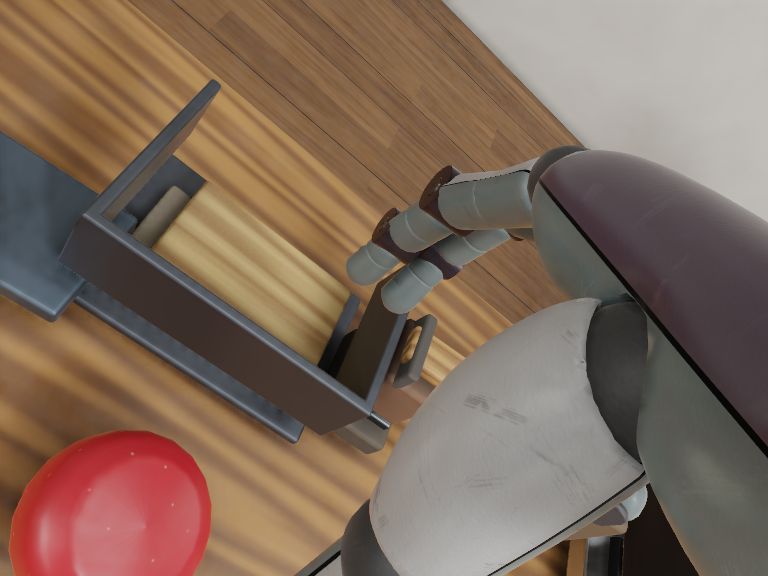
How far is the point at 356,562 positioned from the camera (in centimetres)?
10.3

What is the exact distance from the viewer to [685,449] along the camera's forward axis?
2.62 inches

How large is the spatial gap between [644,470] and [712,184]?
2.885 m

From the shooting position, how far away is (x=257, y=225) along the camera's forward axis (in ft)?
1.502

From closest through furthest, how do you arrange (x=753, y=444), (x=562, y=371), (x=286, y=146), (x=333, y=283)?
(x=753, y=444) < (x=562, y=371) < (x=333, y=283) < (x=286, y=146)

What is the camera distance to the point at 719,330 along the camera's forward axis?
6.9 cm

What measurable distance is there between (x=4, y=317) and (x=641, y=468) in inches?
15.29

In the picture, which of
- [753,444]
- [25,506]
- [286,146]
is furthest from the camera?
[286,146]

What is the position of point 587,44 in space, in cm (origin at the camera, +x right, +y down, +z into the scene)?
(77.5, -92.7, 232.9)

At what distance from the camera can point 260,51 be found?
1.650 m

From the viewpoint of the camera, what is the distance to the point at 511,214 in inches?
5.65

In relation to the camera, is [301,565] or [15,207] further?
[301,565]

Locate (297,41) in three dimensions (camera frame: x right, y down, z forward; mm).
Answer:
(-249, -709, 1759)

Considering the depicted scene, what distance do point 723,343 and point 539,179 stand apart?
0.064 metres

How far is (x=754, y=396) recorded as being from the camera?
62mm

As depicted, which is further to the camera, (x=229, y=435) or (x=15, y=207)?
(x=229, y=435)

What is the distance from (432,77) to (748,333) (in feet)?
7.167

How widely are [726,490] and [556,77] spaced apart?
103.66 inches

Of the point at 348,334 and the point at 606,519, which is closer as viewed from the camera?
the point at 606,519

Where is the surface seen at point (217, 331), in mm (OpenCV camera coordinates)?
(-98, 26, 360)

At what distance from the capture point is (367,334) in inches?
17.70

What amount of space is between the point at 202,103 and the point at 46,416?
0.214 meters

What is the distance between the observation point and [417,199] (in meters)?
1.810
